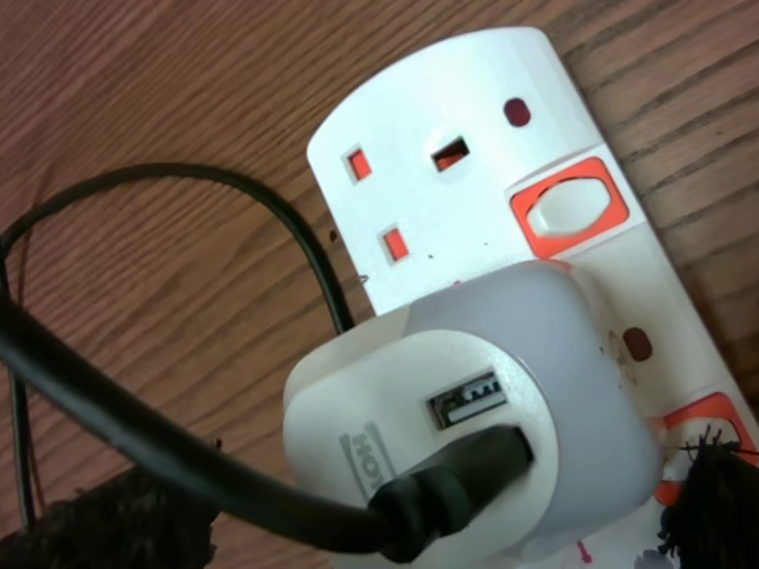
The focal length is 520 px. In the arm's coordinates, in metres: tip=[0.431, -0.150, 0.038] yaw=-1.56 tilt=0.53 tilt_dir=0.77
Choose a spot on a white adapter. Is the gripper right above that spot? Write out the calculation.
White adapter: at (476, 402)
Going straight down, the gripper lands at: (522, 403)
Gap right in the picture ≈ 0.008 m (measured parallel to the ground, though from here the point appears left of the landing spot)
Gap up in the picture ≈ 0.017 m
Picture right, in the arm's axes = (cos(yaw), sin(yaw)) = (cos(-1.56), sin(-1.56)) = (0.011, -1.000)
Picture up, in the arm's axes = (-sin(yaw), cos(yaw)) = (1.000, 0.011)
Move = gap right × picture right + gap up × picture up = 0.008 × (0.011, -1.000) + 0.017 × (1.000, 0.011) = (0.017, -0.008) m
Goal = tip + move = (0.431, -0.150) + (0.017, -0.008) = (0.448, -0.158) m
Length of the move = √(0.017² + (-0.008)²) = 0.019 m
Lined up (within 0.02 m)? 0.019 < 0.02, so yes
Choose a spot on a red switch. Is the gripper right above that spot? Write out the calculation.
Red switch: at (694, 430)
Going straight down, the gripper lands at: (522, 403)
Gap right in the picture ≈ 0.041 m
Gap up in the picture ≈ 0.006 m (measured parallel to the ground, though from here the point appears below the landing spot)
Picture right, in the arm's axes = (cos(yaw), sin(yaw)) = (cos(-1.56), sin(-1.56)) = (0.011, -1.000)
Picture up, in the arm's axes = (-sin(yaw), cos(yaw)) = (1.000, 0.011)
Move = gap right × picture right + gap up × picture up = 0.041 × (0.011, -1.000) + 0.006 × (1.000, 0.011) = (0.006, -0.041) m
Goal = tip + move = (0.431, -0.150) + (0.006, -0.041) = (0.437, -0.191) m
Length of the move = √(0.006² + (-0.041)²) = 0.041 m
Lined up (within 0.02 m)? 0.041 ≥ 0.02, so no
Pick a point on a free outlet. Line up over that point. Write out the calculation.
Free outlet: at (427, 180)
Going straight down, the gripper lands at: (522, 403)
Gap right in the picture ≈ -0.017 m
Gap up in the picture ≈ 0.057 m
Picture right, in the arm's axes = (cos(yaw), sin(yaw)) = (cos(-1.56), sin(-1.56)) = (0.011, -1.000)
Picture up, in the arm's axes = (-sin(yaw), cos(yaw)) = (1.000, 0.011)
Move = gap right × picture right + gap up × picture up = -0.017 × (0.011, -1.000) + 0.057 × (1.000, 0.011) = (0.057, 0.018) m
Goal = tip + move = (0.431, -0.150) + (0.057, 0.018) = (0.488, -0.132) m
Length of the move = √(0.057² + 0.018²) = 0.060 m
Lined up already (within 0.02 m)? 0.060 ≥ 0.02, so no
